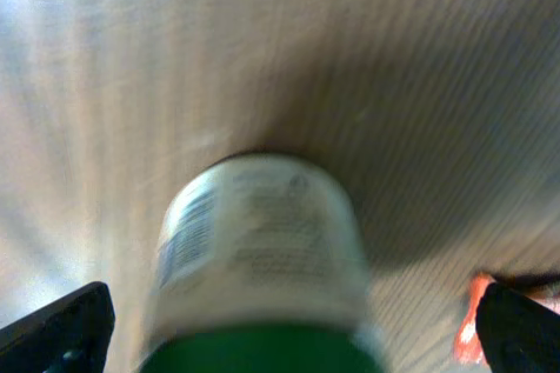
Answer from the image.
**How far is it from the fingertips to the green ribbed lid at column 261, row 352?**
I estimate 2.1 cm.

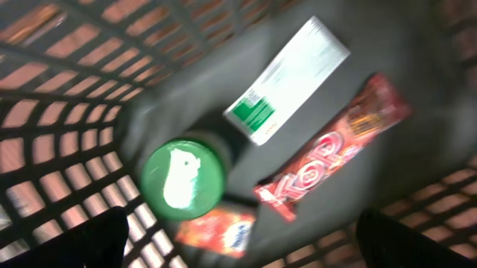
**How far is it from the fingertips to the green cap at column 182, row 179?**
I estimate 9.8 cm.

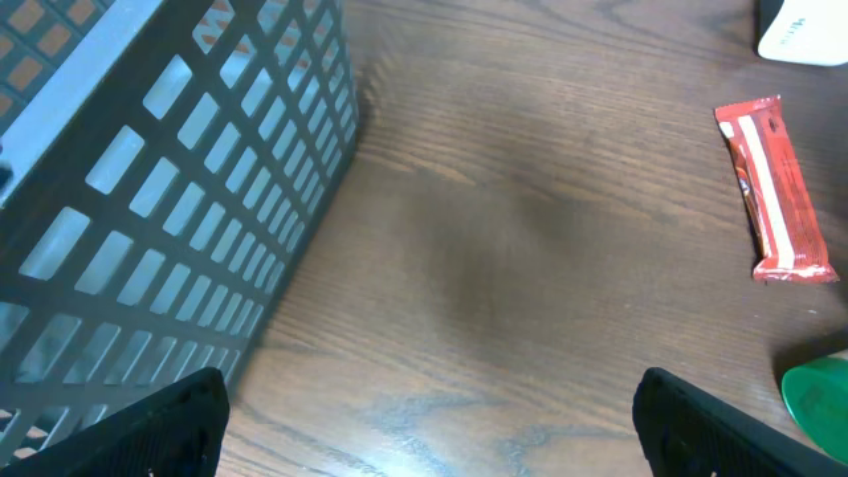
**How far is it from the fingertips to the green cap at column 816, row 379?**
I estimate 35.4 cm.

